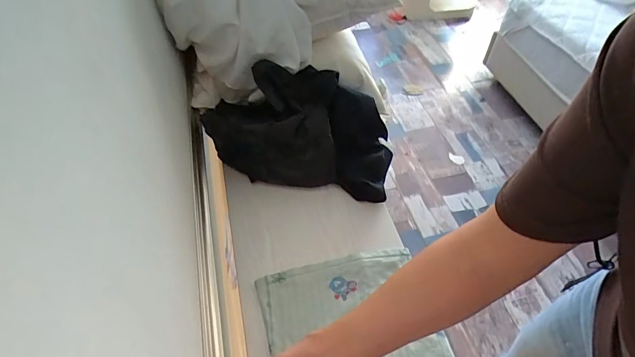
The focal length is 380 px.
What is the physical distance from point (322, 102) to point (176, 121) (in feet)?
0.844

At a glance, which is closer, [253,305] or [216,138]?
[253,305]

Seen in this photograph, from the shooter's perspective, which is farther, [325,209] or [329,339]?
[325,209]

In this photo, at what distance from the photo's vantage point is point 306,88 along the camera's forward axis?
0.671 meters

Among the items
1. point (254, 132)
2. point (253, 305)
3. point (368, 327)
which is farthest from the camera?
point (254, 132)

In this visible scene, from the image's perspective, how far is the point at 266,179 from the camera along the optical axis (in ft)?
2.364

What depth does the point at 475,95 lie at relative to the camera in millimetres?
1892

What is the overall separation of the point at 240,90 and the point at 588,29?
1.438 metres

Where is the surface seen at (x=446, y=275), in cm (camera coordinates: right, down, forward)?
(13.2, 9.9, 38.6)

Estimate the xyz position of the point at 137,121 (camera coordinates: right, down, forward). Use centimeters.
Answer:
(-28.0, -8.9, 58.4)

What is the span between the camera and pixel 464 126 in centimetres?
179.3

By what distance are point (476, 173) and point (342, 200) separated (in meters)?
1.215

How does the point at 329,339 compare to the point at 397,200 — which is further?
the point at 397,200

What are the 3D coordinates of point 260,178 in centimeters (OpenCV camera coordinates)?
(-11.0, 0.0, 71.9)

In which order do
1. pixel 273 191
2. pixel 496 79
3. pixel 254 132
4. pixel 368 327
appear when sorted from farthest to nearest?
1. pixel 496 79
2. pixel 273 191
3. pixel 254 132
4. pixel 368 327

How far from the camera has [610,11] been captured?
1451 mm

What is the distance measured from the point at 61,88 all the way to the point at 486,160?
65.49 inches

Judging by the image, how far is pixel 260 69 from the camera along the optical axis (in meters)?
0.651

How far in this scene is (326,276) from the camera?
610mm

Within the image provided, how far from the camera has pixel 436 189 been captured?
1617 mm

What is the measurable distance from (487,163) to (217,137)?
1.408 metres

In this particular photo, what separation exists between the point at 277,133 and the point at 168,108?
181mm

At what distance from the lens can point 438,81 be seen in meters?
2.078
